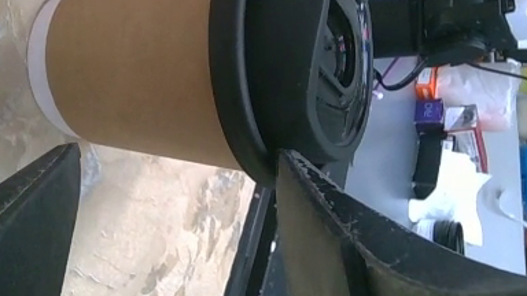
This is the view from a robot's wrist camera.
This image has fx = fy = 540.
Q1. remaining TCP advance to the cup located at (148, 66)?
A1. Roughly 2.7 centimetres.

